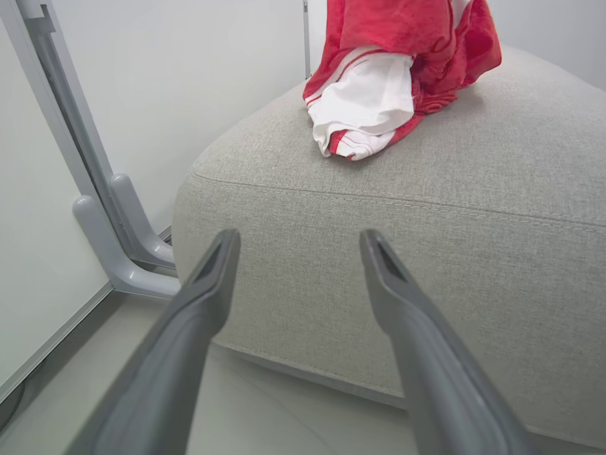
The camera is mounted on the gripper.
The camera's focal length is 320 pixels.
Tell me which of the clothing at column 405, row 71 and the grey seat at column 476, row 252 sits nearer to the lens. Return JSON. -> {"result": "grey seat"}
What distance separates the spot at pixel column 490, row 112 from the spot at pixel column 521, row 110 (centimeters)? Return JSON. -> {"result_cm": 3.4}
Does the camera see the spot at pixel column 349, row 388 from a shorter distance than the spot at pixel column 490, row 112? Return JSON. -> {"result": false}
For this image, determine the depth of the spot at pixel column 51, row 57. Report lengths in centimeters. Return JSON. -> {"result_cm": 41.8}
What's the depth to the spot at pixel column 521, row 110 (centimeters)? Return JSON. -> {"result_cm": 30.8}
